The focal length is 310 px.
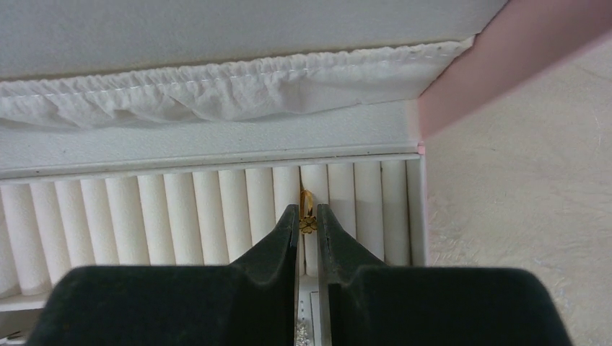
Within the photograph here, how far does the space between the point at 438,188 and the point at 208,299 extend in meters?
0.22

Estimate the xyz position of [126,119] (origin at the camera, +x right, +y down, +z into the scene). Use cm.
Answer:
(-7.0, -2.2, 11.7)

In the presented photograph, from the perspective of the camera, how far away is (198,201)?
15.5 centimetres

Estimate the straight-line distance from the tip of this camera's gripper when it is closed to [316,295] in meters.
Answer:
0.04

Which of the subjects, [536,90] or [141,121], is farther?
[536,90]

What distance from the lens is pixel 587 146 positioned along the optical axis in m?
0.22

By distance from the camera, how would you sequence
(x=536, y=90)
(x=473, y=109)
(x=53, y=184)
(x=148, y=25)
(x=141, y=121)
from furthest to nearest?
(x=536, y=90) > (x=53, y=184) > (x=141, y=121) > (x=473, y=109) > (x=148, y=25)

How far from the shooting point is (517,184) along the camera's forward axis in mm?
222

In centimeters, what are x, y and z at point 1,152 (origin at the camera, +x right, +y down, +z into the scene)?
(-13.9, -1.2, 13.9)

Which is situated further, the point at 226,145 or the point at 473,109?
the point at 226,145

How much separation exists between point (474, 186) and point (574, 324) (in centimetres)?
13.4

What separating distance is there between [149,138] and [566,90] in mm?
263

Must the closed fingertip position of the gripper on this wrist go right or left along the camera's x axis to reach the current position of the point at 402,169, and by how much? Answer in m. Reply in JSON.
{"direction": "right", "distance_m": 0.045}

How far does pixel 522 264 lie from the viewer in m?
0.23

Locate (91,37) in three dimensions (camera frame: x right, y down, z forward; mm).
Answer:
(-53, -34, 74)

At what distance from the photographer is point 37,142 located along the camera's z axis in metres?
0.14

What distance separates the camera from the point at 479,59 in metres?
0.09

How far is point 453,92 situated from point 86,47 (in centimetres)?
10.8

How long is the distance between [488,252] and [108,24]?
252mm

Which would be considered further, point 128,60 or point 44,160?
point 44,160

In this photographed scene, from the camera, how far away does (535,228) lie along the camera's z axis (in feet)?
0.74

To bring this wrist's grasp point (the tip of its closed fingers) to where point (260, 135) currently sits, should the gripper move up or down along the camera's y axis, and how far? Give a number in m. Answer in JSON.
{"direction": "up", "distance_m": 0.034}

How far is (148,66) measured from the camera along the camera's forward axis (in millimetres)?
89

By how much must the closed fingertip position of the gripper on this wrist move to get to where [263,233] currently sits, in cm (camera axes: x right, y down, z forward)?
(-2.3, 1.2, 0.7)

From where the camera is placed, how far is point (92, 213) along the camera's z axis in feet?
0.51

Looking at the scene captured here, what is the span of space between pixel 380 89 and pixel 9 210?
18.6 cm

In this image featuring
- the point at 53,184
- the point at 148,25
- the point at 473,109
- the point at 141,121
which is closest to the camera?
the point at 148,25
